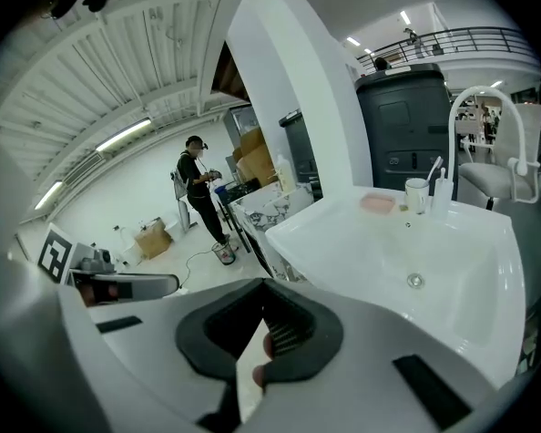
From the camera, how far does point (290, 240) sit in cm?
44.5

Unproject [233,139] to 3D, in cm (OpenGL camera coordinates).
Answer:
(-64.6, 135.5, -219.2)

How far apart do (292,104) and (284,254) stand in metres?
1.700

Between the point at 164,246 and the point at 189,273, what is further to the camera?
the point at 164,246

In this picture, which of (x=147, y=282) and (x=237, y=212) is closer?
(x=147, y=282)

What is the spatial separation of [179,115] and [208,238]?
118.73 inches

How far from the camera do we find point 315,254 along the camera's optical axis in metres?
0.353

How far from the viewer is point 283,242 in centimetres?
44.1

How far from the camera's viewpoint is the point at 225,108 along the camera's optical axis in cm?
274.9

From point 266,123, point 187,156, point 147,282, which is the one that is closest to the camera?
point 147,282

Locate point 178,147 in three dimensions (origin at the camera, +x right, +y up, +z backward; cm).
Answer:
(-233.9, 175.9, -285.4)

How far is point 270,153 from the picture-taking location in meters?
1.452

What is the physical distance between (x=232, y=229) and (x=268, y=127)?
1862 mm

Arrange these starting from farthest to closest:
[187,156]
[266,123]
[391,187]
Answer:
[187,156], [266,123], [391,187]

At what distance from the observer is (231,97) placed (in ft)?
8.145

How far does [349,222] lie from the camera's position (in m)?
0.432

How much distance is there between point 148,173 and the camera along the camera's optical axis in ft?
8.751

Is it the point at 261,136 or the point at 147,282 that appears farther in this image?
the point at 261,136

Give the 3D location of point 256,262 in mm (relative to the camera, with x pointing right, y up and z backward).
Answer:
(-164, -548, -1571)

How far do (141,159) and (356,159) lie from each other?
428.0 cm

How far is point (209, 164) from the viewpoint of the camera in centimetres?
330.3

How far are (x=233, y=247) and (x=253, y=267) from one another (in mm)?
610

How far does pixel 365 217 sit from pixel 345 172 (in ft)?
0.930
